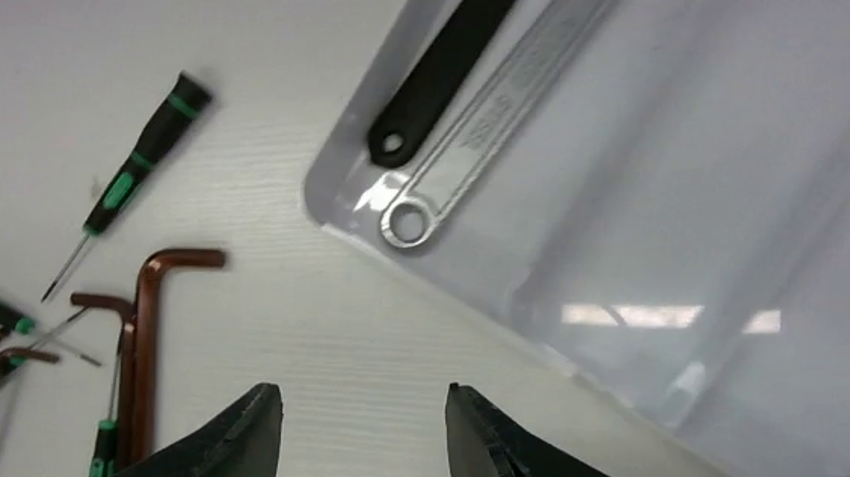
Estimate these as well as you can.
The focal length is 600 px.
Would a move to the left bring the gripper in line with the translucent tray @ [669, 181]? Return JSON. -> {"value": false}
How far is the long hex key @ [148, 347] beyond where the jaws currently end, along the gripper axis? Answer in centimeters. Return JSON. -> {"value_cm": 10.4}
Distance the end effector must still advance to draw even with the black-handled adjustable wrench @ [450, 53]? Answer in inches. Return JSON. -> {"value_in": 7.1}
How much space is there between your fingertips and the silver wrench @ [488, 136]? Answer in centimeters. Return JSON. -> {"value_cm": 16.1}
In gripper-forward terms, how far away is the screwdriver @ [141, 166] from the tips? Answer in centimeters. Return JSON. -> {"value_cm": 16.9}
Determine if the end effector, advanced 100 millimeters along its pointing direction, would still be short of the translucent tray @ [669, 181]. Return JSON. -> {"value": true}
